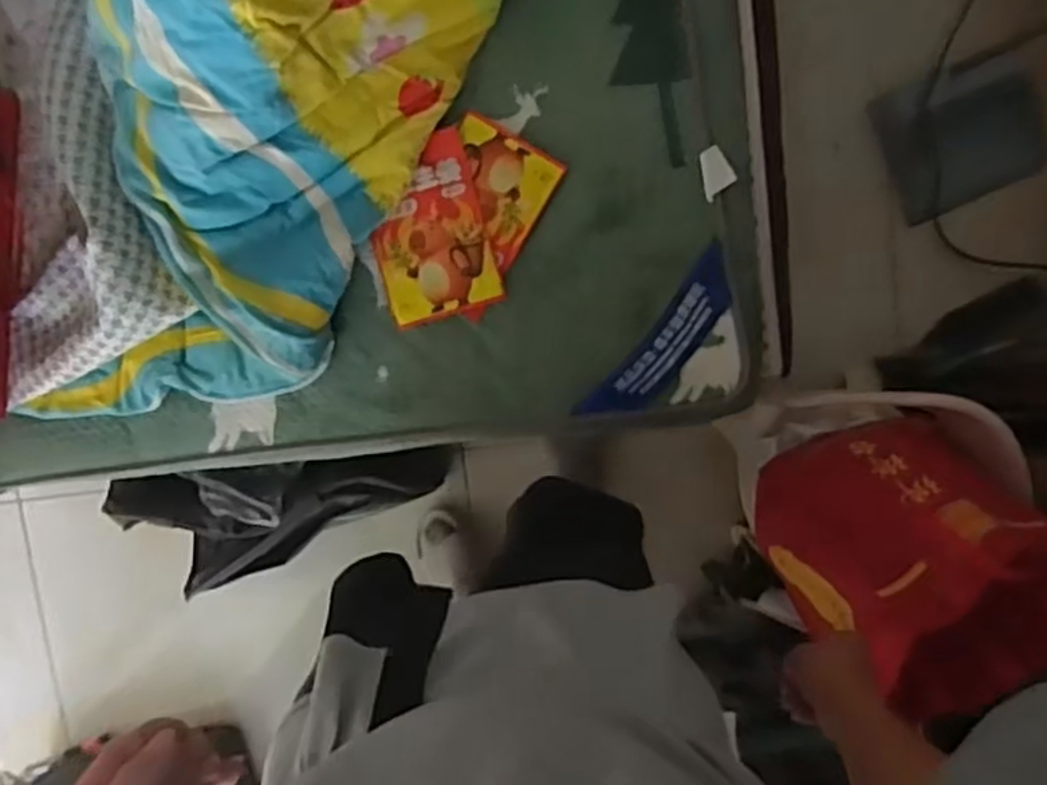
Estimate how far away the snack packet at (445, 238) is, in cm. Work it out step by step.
Edges: (433, 132), (484, 309)
Actual size ≈ 22.0 cm
Size in pixels = √((484 − 433)² + (309 − 132)²) = 184 px
Focal length ≈ 830 px
Distance from the camera = focal length × actual size ÷ size in pixels = 830 × 22.0 ÷ 184 = 99.2 cm
